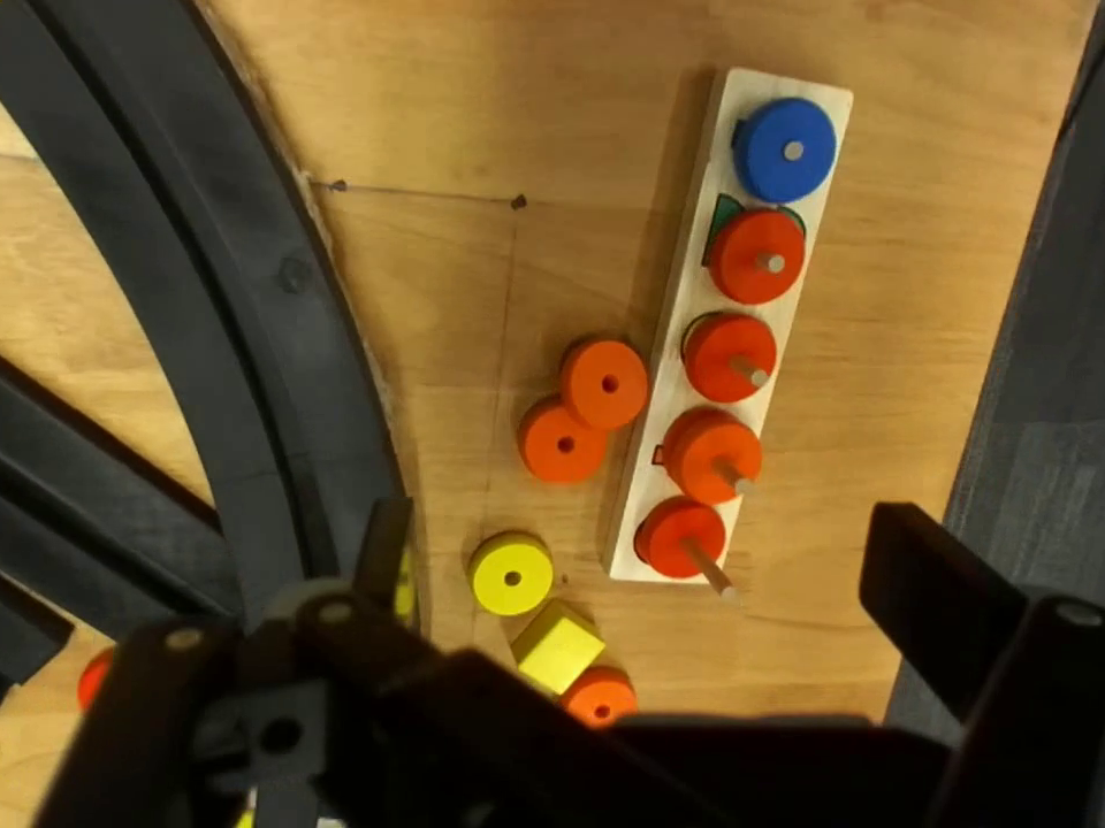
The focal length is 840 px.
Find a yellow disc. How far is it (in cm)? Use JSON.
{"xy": [509, 573], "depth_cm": 37.1}
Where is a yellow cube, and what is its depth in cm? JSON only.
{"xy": [559, 645], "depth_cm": 37.4}
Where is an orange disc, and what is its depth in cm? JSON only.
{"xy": [754, 260], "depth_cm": 32.1}
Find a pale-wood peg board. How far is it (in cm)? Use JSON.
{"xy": [744, 90], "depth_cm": 31.3}
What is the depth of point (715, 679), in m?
0.42
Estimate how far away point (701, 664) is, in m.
0.41
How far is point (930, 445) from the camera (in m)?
0.40
